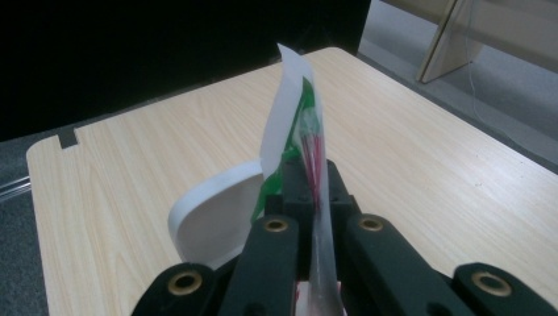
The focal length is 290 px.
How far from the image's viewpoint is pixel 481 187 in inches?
14.66

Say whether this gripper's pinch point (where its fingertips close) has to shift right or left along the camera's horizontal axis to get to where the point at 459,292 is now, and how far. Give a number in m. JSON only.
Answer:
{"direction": "right", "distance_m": 0.026}

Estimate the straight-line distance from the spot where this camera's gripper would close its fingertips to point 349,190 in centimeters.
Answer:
26.5

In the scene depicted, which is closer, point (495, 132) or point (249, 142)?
point (249, 142)

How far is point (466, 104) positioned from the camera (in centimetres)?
152.7

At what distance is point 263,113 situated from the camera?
45.9 cm

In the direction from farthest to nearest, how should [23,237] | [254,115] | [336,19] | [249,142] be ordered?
[336,19] > [23,237] > [254,115] > [249,142]

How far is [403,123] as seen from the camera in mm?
454

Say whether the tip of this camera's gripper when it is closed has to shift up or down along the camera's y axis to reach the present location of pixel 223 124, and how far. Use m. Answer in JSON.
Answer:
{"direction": "up", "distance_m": 0.058}

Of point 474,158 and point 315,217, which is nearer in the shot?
point 315,217

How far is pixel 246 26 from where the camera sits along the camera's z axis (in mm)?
983

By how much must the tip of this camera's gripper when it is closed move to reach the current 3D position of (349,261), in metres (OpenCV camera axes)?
(0.009, 0.019, -0.041)

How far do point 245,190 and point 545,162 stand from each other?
1.629 metres

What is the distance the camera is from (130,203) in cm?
34.1

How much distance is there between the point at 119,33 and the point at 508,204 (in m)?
0.965

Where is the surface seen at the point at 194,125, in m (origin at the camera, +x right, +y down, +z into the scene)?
(-0.128, -0.049, 0.434)

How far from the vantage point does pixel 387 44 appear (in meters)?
2.010

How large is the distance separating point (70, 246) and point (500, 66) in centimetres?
231.0

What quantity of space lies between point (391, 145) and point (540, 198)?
0.192 meters

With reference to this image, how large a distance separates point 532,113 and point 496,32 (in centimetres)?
52.4

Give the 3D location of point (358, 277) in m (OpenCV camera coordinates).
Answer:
(0.018, 0.027, 0.065)

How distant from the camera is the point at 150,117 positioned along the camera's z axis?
1.453 feet

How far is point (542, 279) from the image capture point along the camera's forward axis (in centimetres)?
29.5

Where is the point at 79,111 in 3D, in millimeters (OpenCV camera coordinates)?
(-644, -151, 920)

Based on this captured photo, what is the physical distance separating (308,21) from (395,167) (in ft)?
2.926

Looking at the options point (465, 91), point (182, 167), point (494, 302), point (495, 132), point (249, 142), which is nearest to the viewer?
point (494, 302)

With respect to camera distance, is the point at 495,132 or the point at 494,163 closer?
the point at 494,163
